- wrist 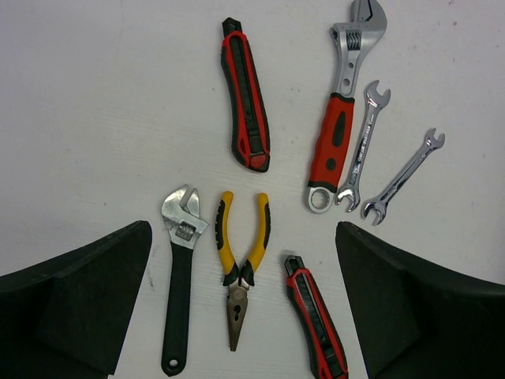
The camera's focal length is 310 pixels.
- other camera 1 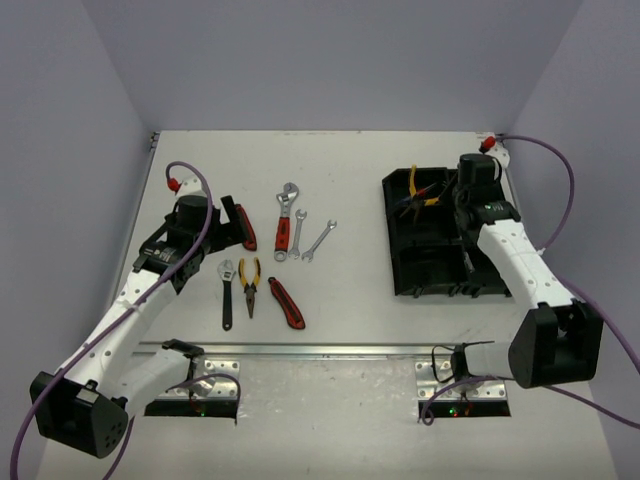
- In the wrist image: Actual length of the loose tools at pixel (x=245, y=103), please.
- 15.5cm
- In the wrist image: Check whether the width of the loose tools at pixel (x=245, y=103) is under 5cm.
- Yes
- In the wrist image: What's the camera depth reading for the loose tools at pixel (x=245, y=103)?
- 31.3cm
